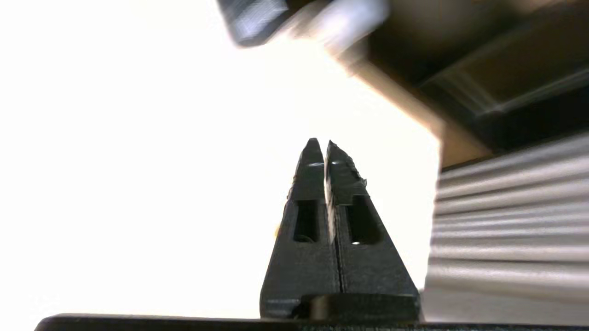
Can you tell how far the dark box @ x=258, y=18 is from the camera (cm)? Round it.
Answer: roughly 35 centimeters
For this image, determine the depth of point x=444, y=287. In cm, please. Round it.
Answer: roughly 73 centimeters
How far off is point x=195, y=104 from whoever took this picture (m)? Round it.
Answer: roughly 0.32 meters
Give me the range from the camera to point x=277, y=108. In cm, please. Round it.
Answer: roughly 37 centimeters
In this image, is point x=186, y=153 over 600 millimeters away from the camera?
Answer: no
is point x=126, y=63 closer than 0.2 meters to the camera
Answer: no
